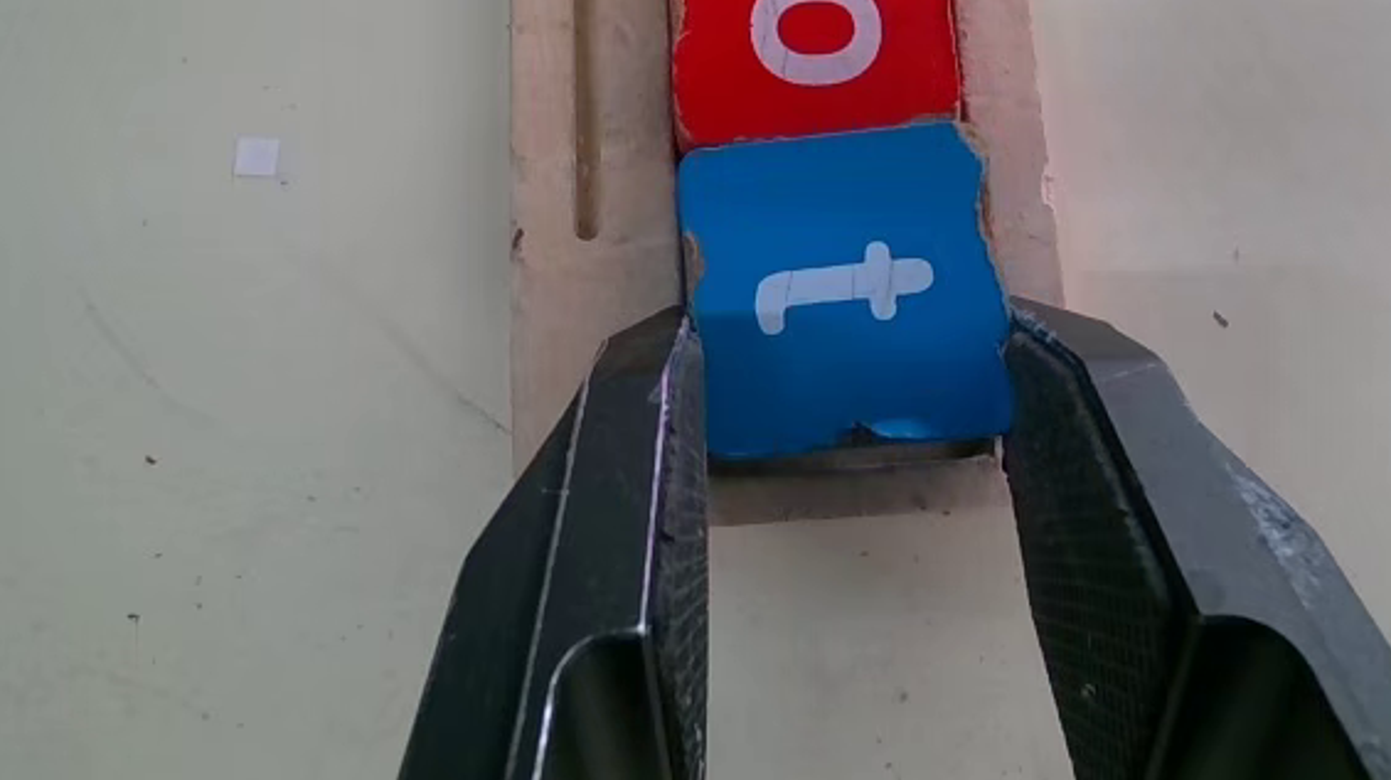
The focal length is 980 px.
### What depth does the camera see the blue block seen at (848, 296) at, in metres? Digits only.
0.093

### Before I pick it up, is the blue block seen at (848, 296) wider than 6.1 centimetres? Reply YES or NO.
NO.

